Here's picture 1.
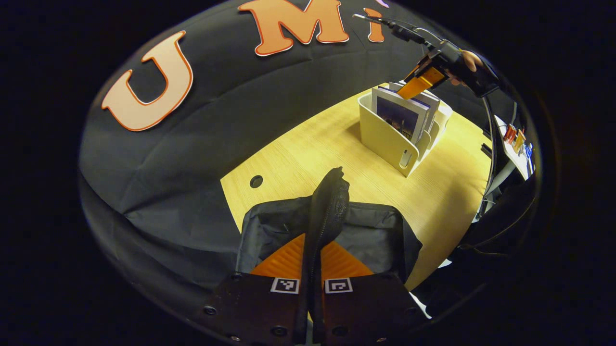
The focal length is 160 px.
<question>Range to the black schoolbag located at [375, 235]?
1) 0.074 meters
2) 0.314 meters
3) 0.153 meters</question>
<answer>2</answer>
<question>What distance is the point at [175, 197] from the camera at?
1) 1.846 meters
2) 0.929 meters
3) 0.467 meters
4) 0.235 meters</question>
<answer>3</answer>
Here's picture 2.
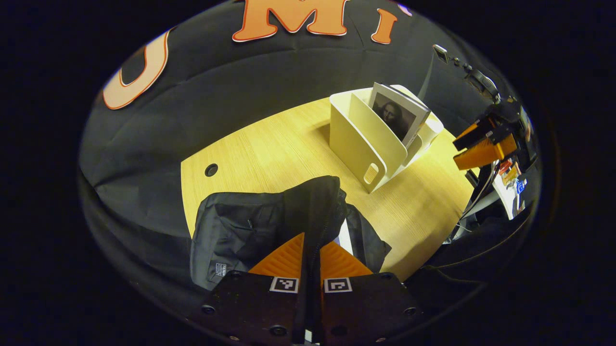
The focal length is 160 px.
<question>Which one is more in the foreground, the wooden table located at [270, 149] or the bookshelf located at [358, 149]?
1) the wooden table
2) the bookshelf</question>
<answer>2</answer>
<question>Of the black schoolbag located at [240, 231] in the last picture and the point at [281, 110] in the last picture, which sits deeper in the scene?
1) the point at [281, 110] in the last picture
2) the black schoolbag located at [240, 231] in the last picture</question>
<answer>1</answer>
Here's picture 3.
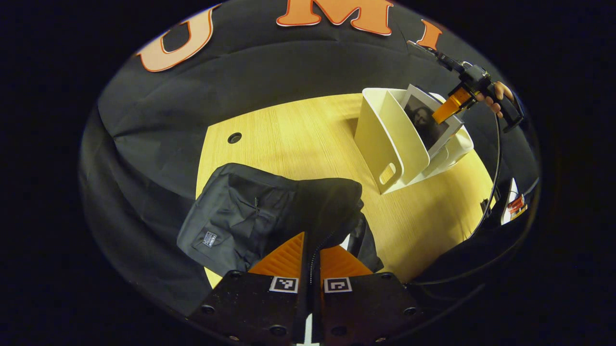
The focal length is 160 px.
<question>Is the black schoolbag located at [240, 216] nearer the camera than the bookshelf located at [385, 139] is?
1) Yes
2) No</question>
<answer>2</answer>
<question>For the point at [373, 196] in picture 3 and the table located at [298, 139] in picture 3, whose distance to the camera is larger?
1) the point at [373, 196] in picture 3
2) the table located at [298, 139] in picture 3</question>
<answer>2</answer>
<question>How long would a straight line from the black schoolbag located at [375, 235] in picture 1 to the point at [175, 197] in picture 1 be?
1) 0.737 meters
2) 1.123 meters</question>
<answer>1</answer>
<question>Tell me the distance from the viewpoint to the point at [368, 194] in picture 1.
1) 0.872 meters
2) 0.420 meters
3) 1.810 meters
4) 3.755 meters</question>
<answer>2</answer>
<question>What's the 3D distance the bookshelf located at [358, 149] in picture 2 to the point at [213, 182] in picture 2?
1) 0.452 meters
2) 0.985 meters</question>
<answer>1</answer>
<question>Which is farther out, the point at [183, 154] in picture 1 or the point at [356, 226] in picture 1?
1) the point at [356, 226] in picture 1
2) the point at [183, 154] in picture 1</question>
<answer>2</answer>
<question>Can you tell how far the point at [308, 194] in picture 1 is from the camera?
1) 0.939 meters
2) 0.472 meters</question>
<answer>2</answer>
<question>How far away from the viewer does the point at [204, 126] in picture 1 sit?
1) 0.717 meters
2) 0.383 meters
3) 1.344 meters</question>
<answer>2</answer>
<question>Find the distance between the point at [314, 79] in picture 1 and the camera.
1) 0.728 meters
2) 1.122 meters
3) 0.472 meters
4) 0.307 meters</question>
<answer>3</answer>
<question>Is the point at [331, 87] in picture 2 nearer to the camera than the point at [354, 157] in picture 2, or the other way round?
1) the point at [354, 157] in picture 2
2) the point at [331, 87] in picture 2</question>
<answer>1</answer>
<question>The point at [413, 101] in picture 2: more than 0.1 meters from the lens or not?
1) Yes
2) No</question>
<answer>1</answer>
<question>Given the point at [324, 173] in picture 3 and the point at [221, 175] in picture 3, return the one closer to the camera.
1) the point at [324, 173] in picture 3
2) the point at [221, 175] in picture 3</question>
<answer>2</answer>
